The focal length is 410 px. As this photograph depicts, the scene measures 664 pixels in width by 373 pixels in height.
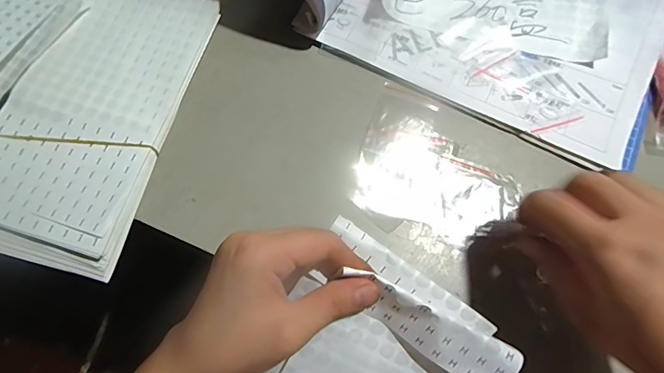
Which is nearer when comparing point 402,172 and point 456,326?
point 456,326

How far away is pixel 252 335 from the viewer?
0.23m

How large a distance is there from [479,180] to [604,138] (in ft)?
0.35

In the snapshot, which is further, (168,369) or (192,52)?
(192,52)

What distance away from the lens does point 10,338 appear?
54.6cm

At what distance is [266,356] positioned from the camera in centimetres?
22.8

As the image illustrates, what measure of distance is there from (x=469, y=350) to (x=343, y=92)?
21.1cm

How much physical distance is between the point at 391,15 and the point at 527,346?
28.7 cm

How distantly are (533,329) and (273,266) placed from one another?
0.20 m

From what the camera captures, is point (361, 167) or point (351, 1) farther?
point (351, 1)

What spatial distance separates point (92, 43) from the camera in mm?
331

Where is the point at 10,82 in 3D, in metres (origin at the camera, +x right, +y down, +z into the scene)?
(-0.266, -0.086, 0.314)

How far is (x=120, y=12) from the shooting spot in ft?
1.13

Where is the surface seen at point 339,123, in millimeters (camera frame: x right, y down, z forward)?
(5, -52, 337)

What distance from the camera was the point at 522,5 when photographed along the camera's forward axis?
0.39 metres

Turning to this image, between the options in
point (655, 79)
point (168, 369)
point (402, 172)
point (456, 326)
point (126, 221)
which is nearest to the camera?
point (168, 369)

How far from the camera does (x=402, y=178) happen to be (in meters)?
0.33

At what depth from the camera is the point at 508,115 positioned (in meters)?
0.35

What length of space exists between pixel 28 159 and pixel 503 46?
0.40m

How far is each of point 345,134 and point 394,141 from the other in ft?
0.13

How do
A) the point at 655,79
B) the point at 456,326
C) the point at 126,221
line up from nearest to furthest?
the point at 456,326, the point at 126,221, the point at 655,79

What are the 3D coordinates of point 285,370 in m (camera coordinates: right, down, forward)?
(-0.032, 0.124, 0.279)

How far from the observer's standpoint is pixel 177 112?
32.9 centimetres
